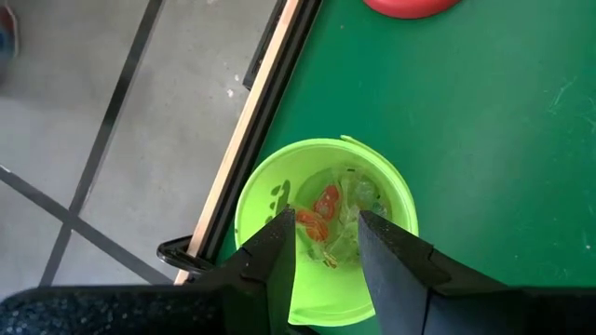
Prompt: In 3D, how far are the fingertips from the lime-green cup seen at [325, 232]? Give it in m. Round it. Just the number.
Response: 0.23

